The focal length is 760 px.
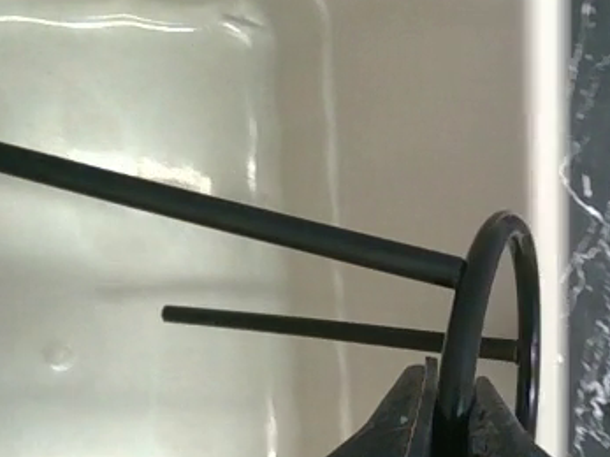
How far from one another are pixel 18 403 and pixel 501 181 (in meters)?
0.188

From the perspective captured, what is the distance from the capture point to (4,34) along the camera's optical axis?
0.899ft

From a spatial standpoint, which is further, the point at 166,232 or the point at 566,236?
the point at 566,236

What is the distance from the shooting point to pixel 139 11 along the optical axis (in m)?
0.287

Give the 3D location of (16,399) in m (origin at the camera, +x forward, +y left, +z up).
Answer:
(0.282, 0.097, -0.060)

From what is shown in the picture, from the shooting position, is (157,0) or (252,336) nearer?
(157,0)

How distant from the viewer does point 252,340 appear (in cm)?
30.9

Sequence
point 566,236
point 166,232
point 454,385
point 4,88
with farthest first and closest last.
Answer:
point 566,236 → point 166,232 → point 4,88 → point 454,385

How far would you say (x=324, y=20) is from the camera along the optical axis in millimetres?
276

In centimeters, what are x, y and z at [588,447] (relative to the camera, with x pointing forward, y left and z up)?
(37.7, -15.0, -11.6)

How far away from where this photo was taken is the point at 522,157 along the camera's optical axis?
0.181 meters

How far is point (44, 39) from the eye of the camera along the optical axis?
27.8 centimetres

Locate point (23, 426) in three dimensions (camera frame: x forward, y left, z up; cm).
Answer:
(28.3, 9.6, -7.0)

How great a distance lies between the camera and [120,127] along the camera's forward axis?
0.946ft

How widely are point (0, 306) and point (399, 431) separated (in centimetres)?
20.8

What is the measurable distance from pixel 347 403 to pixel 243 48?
5.74 inches

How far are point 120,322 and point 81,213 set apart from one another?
4.1 cm

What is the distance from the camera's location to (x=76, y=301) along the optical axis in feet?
0.941

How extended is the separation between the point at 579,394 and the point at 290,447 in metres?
0.157

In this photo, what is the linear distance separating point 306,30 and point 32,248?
0.122m

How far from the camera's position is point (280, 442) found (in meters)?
0.315

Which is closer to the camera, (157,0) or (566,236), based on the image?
(157,0)

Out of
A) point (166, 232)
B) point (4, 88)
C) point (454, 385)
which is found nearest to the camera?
point (454, 385)
